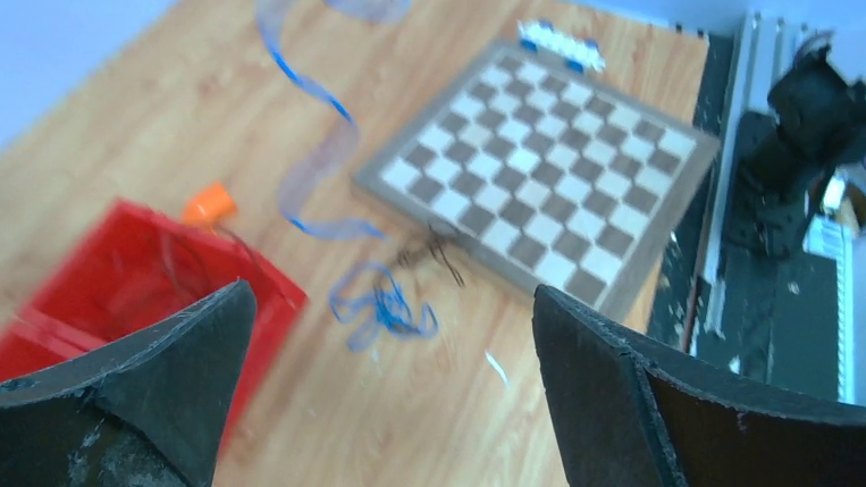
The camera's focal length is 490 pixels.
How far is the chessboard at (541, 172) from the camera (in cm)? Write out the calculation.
True size: about 28.4 cm
Opposite edges: (424, 109), (666, 241)
Size in the image = sqrt((666 - 424)^2 + (241 - 109)^2) = 276 px
Distance = focal length * true size / size in the image = 490 * 28.4 / 276 = 50.4 cm
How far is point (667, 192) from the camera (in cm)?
49.5
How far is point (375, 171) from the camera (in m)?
0.506
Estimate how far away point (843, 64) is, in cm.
39.9
